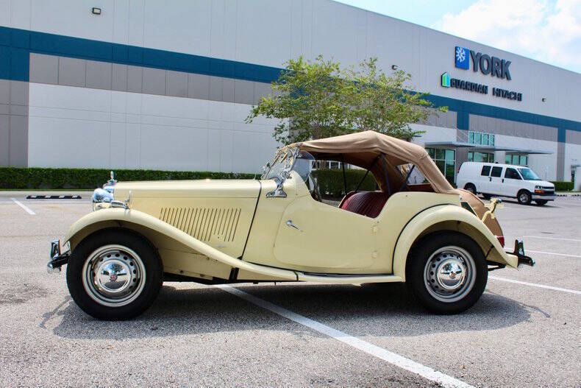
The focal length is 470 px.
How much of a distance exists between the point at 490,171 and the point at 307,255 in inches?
920

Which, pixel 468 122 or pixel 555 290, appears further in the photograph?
pixel 468 122

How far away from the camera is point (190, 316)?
439cm

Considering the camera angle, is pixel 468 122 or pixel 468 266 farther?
pixel 468 122

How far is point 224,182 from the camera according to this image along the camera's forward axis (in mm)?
4730

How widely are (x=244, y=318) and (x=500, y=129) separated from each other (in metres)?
44.0

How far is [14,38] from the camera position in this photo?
2317 cm

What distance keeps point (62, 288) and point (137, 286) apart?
1.75 meters

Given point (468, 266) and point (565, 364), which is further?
point (468, 266)

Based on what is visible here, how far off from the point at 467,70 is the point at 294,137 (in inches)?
802

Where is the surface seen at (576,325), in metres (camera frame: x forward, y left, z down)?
(4.38, -2.66, 1.23)

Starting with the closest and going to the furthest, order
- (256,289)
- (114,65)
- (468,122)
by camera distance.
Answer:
(256,289)
(114,65)
(468,122)

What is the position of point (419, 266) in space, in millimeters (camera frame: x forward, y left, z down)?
(4566, -1252, 699)

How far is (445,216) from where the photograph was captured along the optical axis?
182 inches

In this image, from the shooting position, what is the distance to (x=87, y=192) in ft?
74.6

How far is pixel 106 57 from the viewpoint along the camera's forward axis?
82.1 ft

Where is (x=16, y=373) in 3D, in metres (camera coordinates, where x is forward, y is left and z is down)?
(3.02, 1.76, 1.15)

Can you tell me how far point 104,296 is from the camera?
4066 millimetres

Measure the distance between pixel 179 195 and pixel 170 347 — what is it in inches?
55.9

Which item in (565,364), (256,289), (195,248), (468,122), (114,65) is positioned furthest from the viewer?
(468,122)

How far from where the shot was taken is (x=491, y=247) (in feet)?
16.0

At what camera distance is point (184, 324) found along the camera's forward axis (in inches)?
163

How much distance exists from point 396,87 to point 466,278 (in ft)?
75.4
